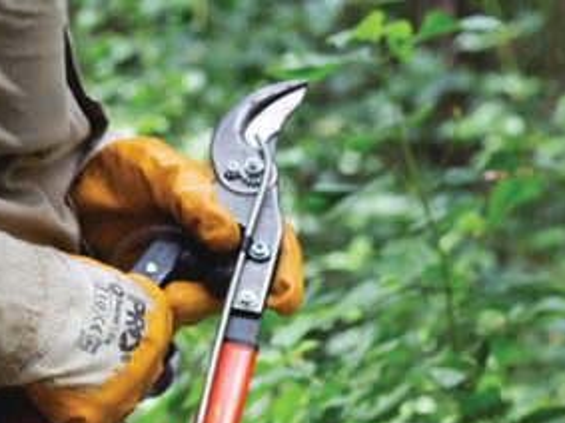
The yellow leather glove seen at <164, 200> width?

around 0.10 m

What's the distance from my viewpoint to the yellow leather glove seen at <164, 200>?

around 1.20 m

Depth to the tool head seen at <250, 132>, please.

around 1.23 m

